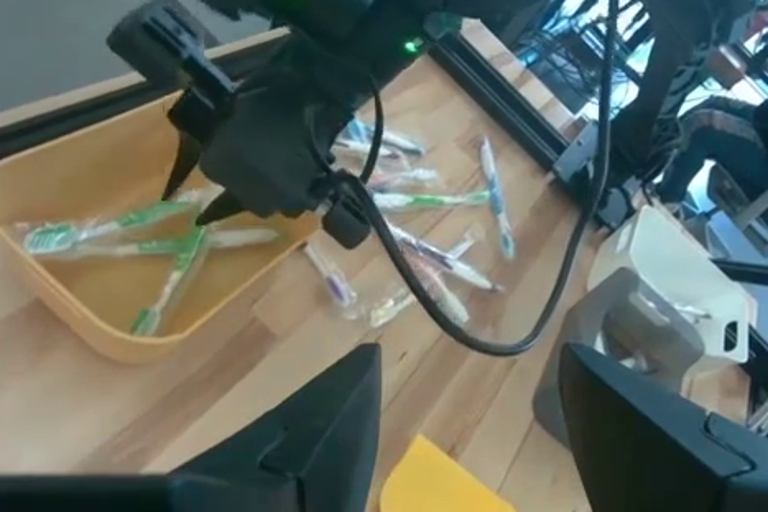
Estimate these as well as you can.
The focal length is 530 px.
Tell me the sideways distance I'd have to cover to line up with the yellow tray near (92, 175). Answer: left: 0.244 m
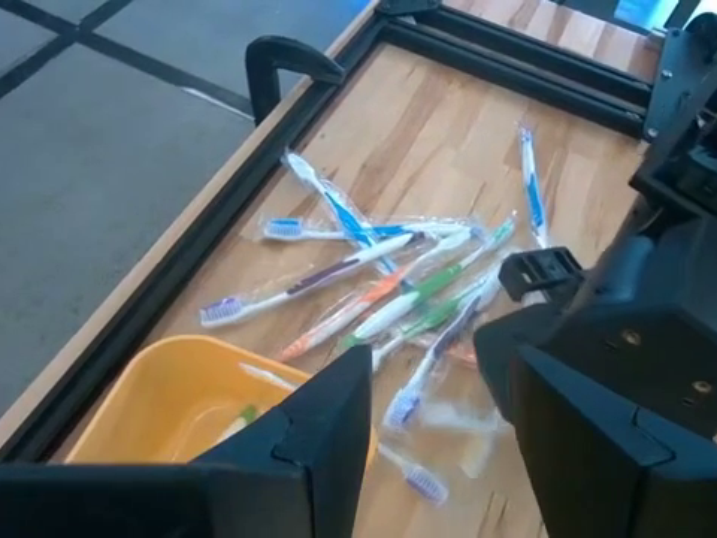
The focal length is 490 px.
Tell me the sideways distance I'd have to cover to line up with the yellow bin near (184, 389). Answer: left: 0.150 m
